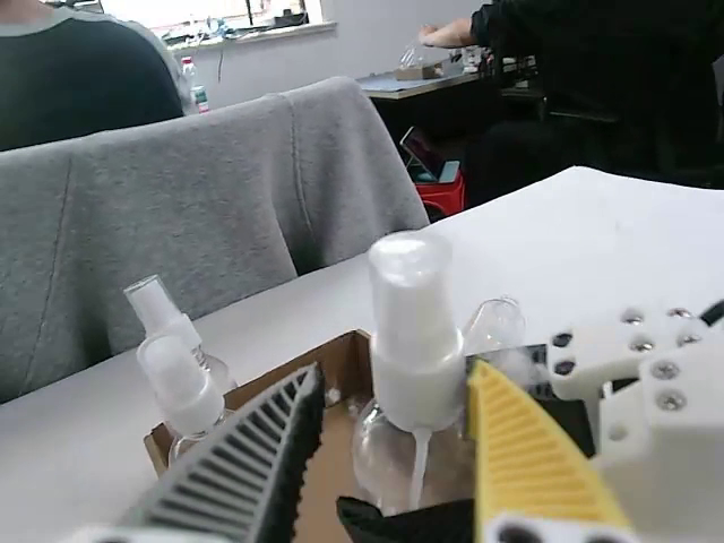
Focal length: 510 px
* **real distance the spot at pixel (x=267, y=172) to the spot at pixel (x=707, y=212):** 46 centimetres
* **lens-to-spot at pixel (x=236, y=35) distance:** 269 centimetres
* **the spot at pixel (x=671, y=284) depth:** 45 centimetres
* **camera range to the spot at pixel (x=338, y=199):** 58 centimetres
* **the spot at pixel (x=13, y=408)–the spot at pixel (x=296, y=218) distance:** 33 centimetres
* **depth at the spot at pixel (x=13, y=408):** 47 centimetres
